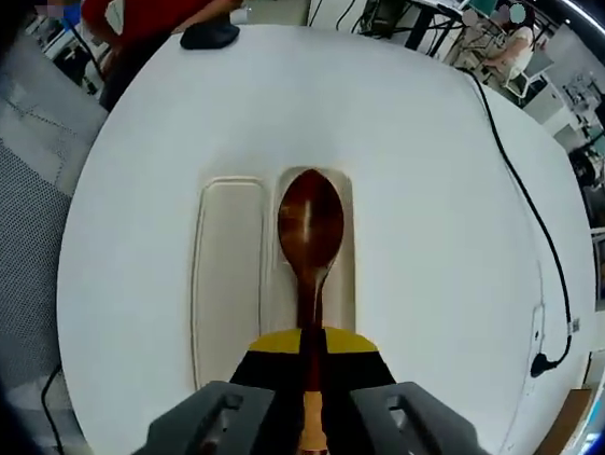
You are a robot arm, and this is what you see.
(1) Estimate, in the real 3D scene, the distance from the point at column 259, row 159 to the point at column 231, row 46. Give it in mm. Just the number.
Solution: 219
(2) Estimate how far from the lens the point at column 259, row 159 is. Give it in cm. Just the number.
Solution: 18
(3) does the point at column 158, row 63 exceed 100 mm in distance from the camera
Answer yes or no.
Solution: yes
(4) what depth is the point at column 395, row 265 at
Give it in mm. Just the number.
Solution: 166
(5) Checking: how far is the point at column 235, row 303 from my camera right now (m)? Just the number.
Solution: 0.15
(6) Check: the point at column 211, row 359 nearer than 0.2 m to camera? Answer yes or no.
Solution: yes
